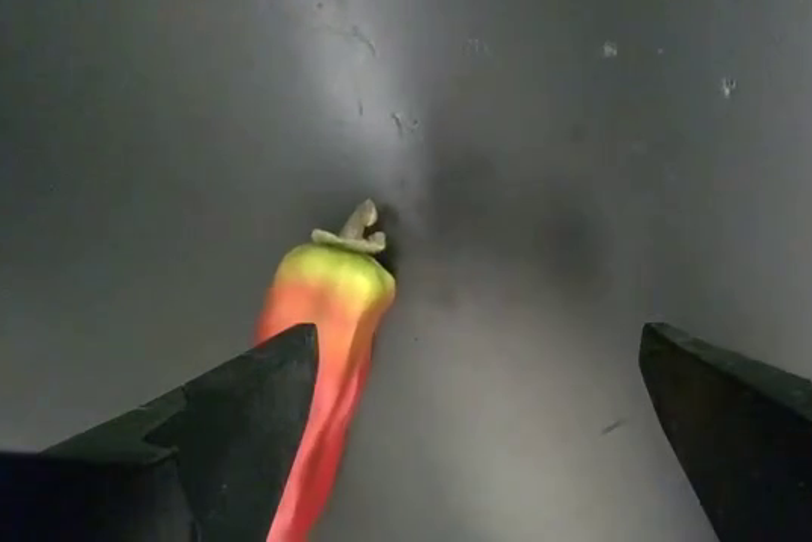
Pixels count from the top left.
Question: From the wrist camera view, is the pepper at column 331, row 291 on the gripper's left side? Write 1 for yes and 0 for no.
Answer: 1

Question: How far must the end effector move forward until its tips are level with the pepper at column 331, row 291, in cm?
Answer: 4.3 centimeters

